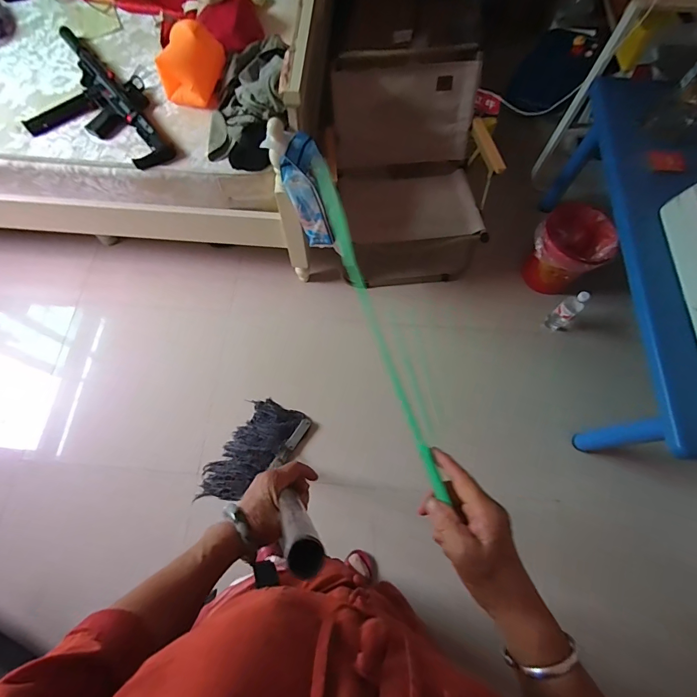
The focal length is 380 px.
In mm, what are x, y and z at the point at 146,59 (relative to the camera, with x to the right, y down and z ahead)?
(-640, -916, 1205)

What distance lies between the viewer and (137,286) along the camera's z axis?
1766 mm

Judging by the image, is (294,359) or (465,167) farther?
(294,359)

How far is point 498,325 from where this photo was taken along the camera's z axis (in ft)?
5.510

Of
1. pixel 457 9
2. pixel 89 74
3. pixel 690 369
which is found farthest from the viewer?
pixel 457 9

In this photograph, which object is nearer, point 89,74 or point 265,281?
point 89,74

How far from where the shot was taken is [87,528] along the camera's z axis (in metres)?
1.318

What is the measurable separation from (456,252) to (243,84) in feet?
2.813

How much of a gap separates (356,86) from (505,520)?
50.04 inches

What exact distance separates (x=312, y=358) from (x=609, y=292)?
1145 mm

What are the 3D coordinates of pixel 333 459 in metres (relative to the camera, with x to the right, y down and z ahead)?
(-0.051, 0.384, 1.322)

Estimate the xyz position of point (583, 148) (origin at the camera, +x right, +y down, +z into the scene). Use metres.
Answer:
(0.810, -0.689, 1.314)

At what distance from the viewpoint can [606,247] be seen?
4.199 feet

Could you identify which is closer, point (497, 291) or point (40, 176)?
point (40, 176)

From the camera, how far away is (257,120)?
1069 millimetres

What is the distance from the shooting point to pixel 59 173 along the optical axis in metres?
1.115

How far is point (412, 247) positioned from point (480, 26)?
1.006m

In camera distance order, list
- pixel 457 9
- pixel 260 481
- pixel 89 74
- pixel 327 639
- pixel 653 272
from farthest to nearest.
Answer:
pixel 457 9 > pixel 89 74 > pixel 653 272 > pixel 260 481 > pixel 327 639

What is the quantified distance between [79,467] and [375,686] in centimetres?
150.8

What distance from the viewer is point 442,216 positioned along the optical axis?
1.331 m

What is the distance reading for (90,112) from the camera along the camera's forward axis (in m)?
1.115

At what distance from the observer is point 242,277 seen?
1.582 meters

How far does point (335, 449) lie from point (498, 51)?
71.50 inches
